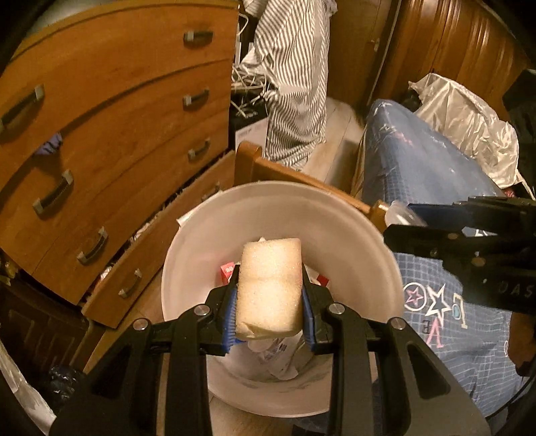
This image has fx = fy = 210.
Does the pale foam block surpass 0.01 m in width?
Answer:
yes
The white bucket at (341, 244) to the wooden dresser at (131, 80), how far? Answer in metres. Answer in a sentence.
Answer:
The distance of the white bucket at (341, 244) from the wooden dresser at (131, 80) is about 0.478 m.
